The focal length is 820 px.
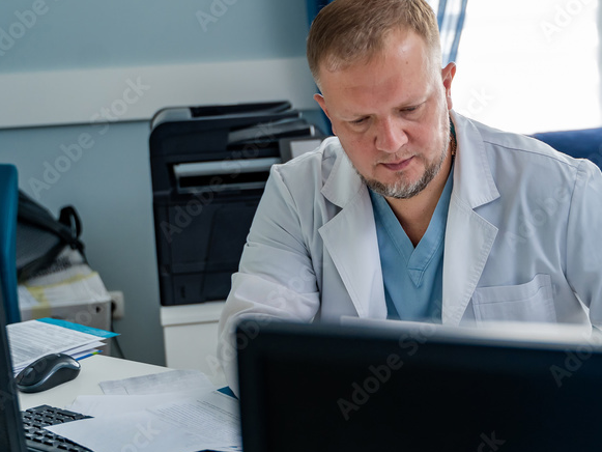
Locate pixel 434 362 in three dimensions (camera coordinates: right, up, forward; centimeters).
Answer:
(8, -8, 47)

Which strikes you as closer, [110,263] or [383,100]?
[383,100]

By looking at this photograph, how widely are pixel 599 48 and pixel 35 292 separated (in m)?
2.20

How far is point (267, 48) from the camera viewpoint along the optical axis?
3.03 meters

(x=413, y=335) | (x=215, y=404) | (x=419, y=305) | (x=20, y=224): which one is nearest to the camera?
(x=413, y=335)

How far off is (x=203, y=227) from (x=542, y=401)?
1982 mm

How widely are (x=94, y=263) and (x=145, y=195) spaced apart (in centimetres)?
32

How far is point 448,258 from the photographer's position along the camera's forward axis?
144 cm

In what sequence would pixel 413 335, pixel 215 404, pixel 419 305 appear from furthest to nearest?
pixel 419 305 → pixel 215 404 → pixel 413 335

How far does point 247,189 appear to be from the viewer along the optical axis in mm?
2419

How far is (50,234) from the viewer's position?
276 cm

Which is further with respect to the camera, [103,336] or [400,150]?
[103,336]

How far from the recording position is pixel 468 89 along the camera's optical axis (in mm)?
3083

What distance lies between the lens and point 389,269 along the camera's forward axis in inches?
61.0

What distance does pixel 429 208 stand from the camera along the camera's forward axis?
1535mm

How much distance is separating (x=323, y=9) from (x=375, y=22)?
14cm

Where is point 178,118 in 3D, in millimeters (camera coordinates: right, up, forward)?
(-381, 334, 2559)

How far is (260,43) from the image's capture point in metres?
3.03

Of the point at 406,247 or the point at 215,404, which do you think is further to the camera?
the point at 406,247

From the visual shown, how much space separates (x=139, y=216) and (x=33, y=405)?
1.76 meters

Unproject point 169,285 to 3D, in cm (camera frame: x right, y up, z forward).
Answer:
(-38, -17, 243)

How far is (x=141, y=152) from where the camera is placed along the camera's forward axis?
3.07m

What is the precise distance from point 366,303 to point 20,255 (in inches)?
60.4
